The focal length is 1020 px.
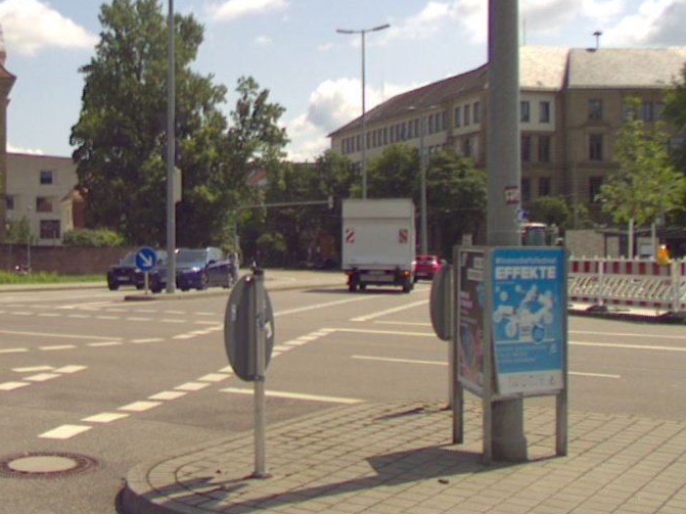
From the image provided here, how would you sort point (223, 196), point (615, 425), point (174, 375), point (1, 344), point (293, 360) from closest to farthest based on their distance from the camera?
1. point (615, 425)
2. point (174, 375)
3. point (293, 360)
4. point (1, 344)
5. point (223, 196)

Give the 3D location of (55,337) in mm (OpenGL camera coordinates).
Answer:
(-4498, -1260, -15655)

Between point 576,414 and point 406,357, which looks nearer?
point 576,414

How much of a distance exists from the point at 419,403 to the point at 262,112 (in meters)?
72.8

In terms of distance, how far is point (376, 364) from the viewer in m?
12.8

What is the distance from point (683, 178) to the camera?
3831 centimetres

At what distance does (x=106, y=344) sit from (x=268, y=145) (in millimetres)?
66558

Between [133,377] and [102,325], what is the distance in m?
7.11

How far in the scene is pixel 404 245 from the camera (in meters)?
33.1

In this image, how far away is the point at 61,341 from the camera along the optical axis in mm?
14943

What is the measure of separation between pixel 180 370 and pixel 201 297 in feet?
50.8

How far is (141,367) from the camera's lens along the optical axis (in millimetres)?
12198

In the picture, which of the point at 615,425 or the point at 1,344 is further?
the point at 1,344

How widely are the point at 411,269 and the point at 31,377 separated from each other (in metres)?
22.9

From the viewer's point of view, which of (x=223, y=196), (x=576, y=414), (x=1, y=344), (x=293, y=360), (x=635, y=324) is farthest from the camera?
(x=223, y=196)

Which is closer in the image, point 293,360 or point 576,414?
point 576,414

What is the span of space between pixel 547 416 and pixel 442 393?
2194mm

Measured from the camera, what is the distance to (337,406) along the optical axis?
31.2 feet

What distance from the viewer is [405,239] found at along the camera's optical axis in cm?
3329

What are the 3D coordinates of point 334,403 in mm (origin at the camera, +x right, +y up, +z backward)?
(-106, -1314, -9700)

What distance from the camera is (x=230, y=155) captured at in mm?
79501

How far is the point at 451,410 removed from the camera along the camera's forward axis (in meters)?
8.44

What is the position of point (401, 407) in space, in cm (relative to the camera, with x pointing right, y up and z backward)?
(43, -119, -871)
